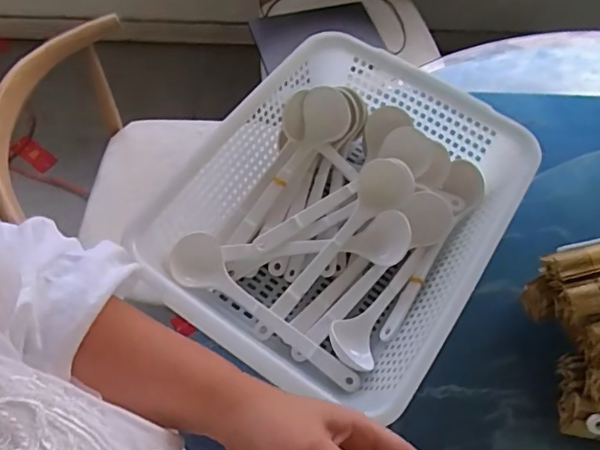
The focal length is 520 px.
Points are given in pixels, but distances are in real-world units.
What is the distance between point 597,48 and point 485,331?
22.23 inches

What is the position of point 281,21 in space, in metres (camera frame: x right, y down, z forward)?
(-0.051, -0.553, 1.410)

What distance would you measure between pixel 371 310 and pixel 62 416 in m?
0.462

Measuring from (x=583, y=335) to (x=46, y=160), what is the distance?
67.01 inches

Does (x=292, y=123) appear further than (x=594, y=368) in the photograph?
Yes

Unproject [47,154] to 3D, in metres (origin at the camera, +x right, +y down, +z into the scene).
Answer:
(-0.866, -0.242, 1.777)

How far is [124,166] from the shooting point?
112.9cm

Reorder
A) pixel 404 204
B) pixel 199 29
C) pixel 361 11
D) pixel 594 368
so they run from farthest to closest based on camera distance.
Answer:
1. pixel 199 29
2. pixel 361 11
3. pixel 404 204
4. pixel 594 368

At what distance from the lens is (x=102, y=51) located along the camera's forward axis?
1.895 m

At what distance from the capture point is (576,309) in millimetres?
558

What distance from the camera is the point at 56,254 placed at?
0.369m

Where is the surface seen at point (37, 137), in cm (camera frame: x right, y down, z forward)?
(-92.7, -30.7, 183.0)

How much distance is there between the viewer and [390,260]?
646 mm

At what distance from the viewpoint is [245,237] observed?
675 millimetres

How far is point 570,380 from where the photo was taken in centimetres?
57.3

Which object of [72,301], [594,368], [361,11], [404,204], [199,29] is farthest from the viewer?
[199,29]

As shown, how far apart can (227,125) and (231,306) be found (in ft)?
0.742

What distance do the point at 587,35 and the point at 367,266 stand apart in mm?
610

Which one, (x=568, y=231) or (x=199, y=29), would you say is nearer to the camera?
(x=568, y=231)

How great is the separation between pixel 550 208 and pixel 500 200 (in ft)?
0.499

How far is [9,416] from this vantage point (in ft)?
0.660

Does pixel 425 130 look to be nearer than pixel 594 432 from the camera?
No

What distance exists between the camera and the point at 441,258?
0.672 meters
